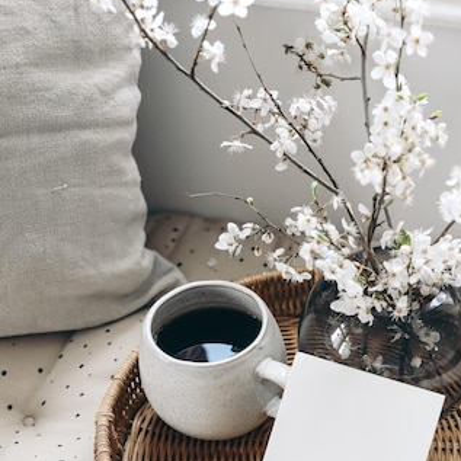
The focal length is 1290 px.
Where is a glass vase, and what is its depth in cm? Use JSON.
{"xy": [405, 341], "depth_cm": 102.2}
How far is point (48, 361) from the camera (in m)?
1.210
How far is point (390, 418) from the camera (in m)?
1.014
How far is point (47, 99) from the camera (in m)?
1.107
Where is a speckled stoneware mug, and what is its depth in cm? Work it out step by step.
Position in the image: (213, 359)
Opposite edges: (195, 282), (230, 438)
Apparent size = sqrt((230 - 195)^2 + (438 - 282)^2) = 160 px
True size ≈ 12.9 cm
Distance = focal length * true size / apparent size = 1290 * 12.9 / 160 = 104.0 cm
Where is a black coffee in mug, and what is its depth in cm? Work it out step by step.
Position in the image: (208, 335)
Opposite edges: (156, 342), (261, 326)
Apparent size = sqrt((261 - 156)^2 + (342 - 326)^2) = 106 px
True size ≈ 8.8 cm
Distance = focal length * true size / apparent size = 1290 * 8.8 / 106 = 107.1 cm
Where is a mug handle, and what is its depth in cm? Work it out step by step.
Position in the image: (272, 377)
Opposite edges: (271, 358), (274, 416)
Apparent size = sqrt((274 - 271)^2 + (416 - 358)^2) = 58 px
True size ≈ 4.6 cm
Distance = focal length * true size / apparent size = 1290 * 4.6 / 58 = 102.3 cm
